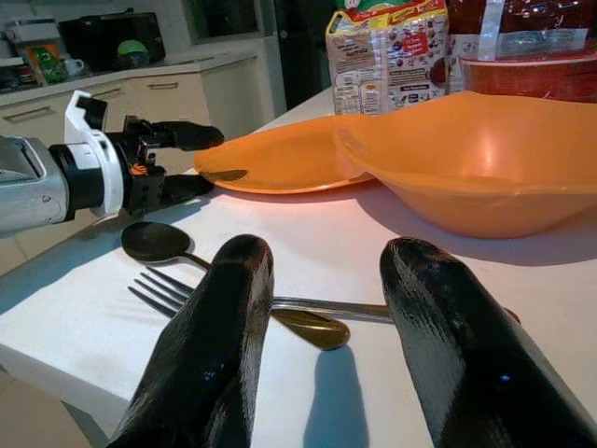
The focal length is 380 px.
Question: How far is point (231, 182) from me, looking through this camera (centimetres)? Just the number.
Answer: 34.7

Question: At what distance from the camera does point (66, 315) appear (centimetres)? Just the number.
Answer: 21.4

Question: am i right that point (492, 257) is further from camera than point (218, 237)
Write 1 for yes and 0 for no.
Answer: 0

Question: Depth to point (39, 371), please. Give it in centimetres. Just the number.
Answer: 19.1

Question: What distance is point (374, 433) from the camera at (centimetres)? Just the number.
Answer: 13.2

